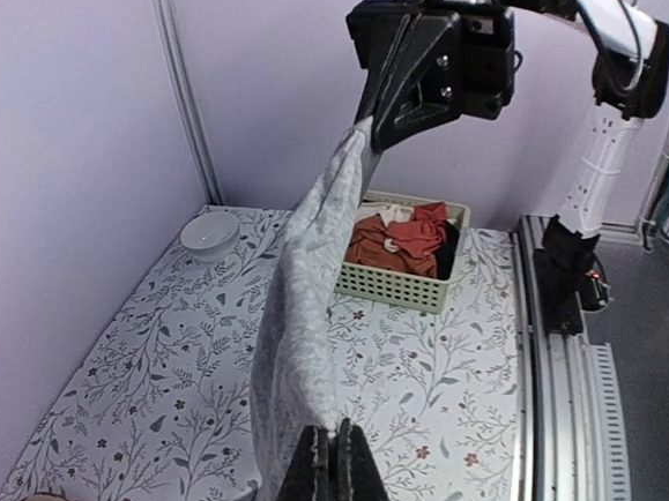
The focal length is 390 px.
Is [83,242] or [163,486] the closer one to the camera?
[163,486]

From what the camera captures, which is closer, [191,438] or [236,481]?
[236,481]

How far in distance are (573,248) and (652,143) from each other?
35.4cm

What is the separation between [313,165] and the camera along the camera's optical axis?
84.1cm

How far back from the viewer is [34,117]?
1.497ft

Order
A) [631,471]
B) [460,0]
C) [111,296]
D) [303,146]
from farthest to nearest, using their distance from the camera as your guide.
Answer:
1. [303,146]
2. [111,296]
3. [631,471]
4. [460,0]

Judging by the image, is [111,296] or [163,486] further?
[111,296]

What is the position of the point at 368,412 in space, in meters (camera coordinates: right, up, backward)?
(0.045, -0.219, -0.499)

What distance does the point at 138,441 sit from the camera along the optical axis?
0.476 meters

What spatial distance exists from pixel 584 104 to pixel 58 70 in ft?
3.019

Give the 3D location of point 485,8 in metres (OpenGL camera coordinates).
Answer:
(0.085, 0.135, -0.181)

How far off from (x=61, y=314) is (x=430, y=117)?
646 mm

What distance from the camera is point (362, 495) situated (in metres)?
0.063

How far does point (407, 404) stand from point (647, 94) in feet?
1.682

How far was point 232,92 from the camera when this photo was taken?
30.59 inches

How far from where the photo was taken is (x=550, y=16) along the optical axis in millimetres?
243

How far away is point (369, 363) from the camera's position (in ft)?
1.844

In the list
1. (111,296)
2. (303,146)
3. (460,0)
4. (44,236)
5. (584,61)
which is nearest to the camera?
(460,0)

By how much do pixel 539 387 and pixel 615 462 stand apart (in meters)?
0.162

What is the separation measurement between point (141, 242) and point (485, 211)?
0.730 metres

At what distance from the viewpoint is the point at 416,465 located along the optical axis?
43.4 centimetres

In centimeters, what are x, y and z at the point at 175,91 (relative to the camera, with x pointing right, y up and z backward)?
(-35.3, 35.1, -77.5)

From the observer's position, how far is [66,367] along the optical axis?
558 millimetres
